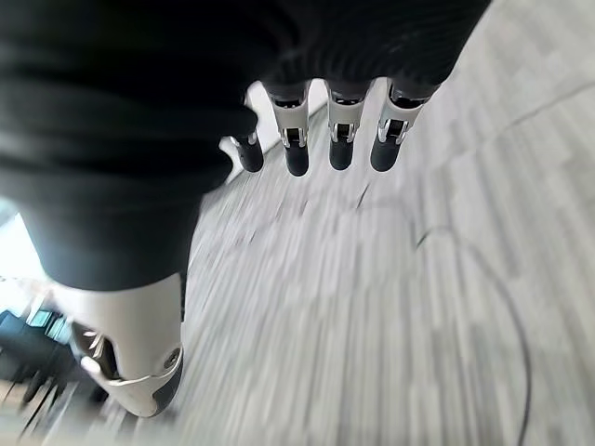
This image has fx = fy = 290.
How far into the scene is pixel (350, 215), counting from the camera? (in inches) Approximately 46.5in.
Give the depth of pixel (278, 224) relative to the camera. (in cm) Approximately 153.3cm.
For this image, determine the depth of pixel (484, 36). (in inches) Approximately 46.5in.
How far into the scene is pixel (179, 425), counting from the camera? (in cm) Approximately 120.5cm.
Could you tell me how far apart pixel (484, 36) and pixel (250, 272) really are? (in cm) Approximately 142.1cm.
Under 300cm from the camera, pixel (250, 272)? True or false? True.
